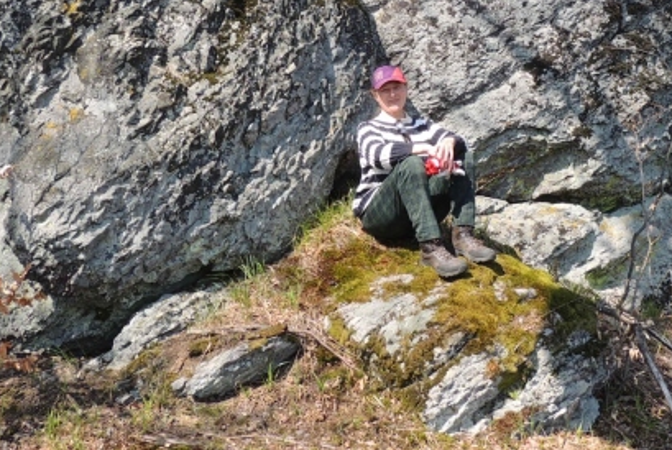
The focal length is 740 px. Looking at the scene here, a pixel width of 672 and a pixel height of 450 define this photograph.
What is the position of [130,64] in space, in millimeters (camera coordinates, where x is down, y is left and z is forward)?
(-1070, 1359, 4958)

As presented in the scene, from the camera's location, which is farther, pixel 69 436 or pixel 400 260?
pixel 400 260

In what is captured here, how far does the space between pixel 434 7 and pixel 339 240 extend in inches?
81.8

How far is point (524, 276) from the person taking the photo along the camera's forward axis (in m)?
4.64

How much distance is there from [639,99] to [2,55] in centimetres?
476

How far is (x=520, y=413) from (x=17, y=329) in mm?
3131

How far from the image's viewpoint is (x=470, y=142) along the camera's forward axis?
5797mm

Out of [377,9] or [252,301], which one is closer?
[252,301]

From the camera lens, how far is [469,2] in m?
5.80

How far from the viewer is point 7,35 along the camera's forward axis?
4.96 meters

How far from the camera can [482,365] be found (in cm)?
418

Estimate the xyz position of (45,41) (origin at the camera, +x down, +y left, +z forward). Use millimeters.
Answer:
(-1217, 1916, 4950)

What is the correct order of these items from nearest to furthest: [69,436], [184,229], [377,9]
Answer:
[69,436] < [184,229] < [377,9]

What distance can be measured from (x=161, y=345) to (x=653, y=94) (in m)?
4.23

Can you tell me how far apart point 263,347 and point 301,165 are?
1392mm

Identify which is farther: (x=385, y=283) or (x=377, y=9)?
(x=377, y=9)

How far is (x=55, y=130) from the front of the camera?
16.0 feet

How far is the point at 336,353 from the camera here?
4508 mm

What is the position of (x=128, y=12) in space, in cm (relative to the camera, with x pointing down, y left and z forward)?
(-144, 139, 501)

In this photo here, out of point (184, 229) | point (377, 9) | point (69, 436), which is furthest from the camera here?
point (377, 9)

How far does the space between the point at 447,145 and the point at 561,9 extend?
207 cm

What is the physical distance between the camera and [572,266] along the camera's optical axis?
5891 mm

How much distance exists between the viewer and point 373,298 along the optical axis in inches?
183
